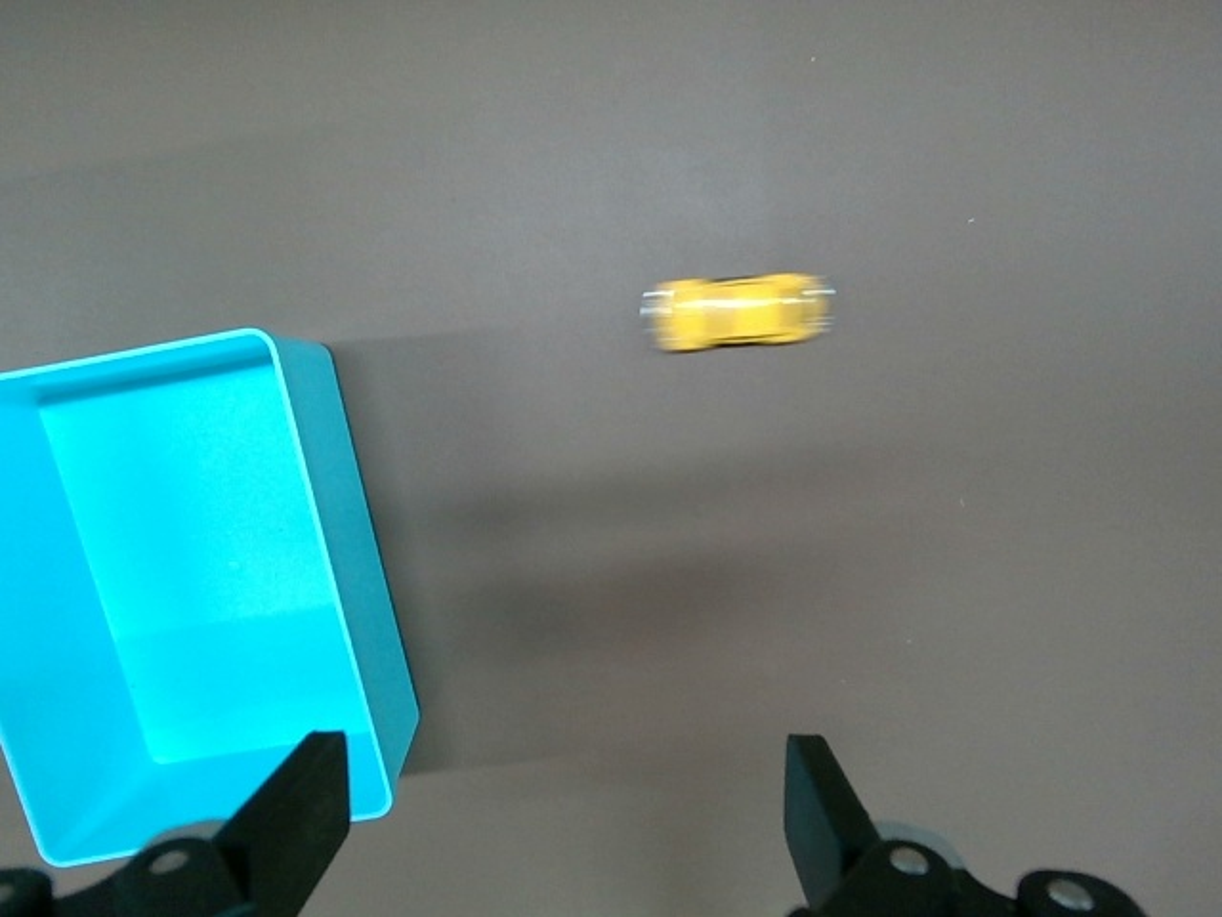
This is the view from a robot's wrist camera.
* **the yellow beetle car at (697, 314) width (centimetres):** 4.5
* **approx. length of the yellow beetle car at (697, 314) (centimetres):** 13.0
* **the yellow beetle car at (697, 314) → the teal plastic bin at (197, 616) length (centimetres):** 44.1
* **depth at the yellow beetle car at (697, 314) (centimetres):** 51.7
* **the teal plastic bin at (197, 616) camera range (centimetres):** 56.5
